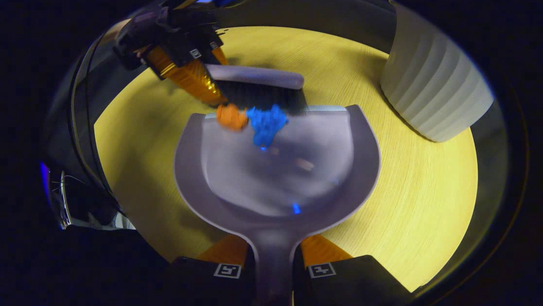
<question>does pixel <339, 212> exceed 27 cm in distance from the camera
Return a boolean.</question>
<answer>false</answer>
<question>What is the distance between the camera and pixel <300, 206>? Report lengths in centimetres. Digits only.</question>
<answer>13.6</answer>
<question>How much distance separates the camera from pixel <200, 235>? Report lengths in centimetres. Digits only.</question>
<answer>13.6</answer>
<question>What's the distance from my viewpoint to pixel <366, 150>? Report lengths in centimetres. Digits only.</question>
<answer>12.9</answer>
